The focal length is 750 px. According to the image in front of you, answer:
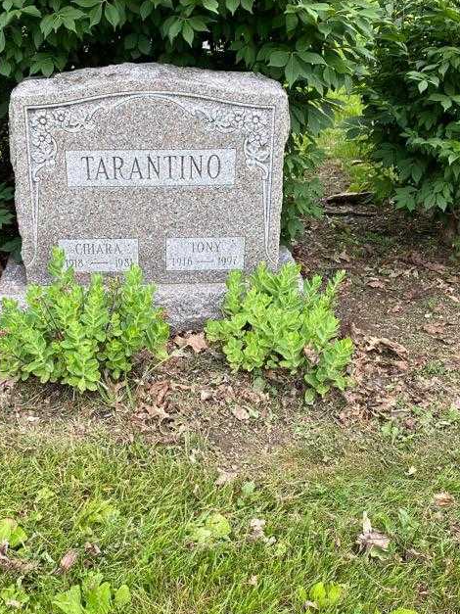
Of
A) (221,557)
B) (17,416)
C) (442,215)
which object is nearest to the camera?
(221,557)

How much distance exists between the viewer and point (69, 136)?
3.50 meters

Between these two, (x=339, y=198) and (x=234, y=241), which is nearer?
(x=234, y=241)

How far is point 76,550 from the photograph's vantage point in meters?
2.49

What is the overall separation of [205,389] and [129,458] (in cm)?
51

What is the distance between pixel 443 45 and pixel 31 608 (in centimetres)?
343

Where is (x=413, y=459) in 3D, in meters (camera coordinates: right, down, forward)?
(0.74, 0.62, 3.07)

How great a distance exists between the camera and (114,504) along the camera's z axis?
106 inches

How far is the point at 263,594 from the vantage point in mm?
2386

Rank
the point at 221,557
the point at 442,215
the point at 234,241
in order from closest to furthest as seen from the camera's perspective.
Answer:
1. the point at 221,557
2. the point at 234,241
3. the point at 442,215

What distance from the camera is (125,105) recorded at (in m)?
3.48

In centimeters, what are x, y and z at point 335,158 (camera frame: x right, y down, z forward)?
(88, -126, 647)

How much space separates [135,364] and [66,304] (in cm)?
49

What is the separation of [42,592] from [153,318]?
1.28m

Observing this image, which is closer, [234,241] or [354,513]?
[354,513]

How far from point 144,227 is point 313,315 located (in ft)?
3.23

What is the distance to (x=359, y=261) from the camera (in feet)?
15.6

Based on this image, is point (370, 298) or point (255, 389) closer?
point (255, 389)

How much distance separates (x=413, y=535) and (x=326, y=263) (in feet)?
7.31

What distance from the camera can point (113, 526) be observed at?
2.59 metres

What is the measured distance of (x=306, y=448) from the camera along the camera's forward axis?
305 centimetres

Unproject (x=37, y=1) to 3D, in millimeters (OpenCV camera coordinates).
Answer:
(-916, -1451, 3565)

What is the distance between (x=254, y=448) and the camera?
10.0ft
